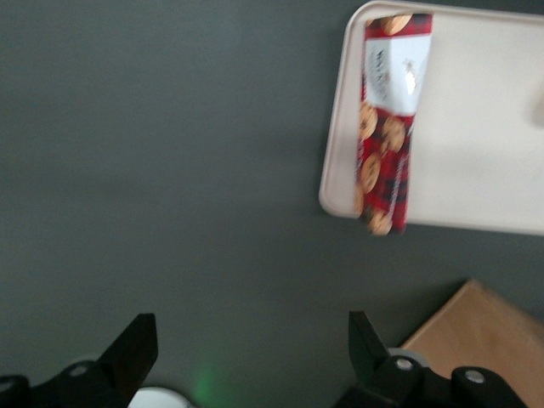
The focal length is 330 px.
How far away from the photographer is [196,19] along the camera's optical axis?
1.253ft

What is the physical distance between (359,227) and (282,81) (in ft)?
0.765

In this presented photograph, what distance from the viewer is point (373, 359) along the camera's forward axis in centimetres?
11.1

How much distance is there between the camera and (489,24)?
38.3 centimetres

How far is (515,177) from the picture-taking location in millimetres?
455

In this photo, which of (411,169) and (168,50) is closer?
(168,50)

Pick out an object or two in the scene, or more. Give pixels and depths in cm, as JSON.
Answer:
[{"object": "box", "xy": [389, 144], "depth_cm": 37.2}, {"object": "tray", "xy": [484, 128], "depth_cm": 42.9}]

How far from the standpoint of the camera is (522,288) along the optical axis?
527 mm

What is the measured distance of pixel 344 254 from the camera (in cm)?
50.7

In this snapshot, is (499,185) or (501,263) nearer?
(499,185)

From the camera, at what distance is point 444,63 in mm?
399

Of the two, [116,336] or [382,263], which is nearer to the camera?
[382,263]

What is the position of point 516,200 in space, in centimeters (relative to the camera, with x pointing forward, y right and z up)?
(46.8, 34.6, 1.2)

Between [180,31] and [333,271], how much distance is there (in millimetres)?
393

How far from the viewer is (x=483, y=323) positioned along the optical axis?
446mm

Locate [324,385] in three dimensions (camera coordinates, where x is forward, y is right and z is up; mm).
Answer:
(624, 95, -337)

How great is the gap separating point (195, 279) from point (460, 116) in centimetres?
44.6

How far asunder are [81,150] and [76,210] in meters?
0.092
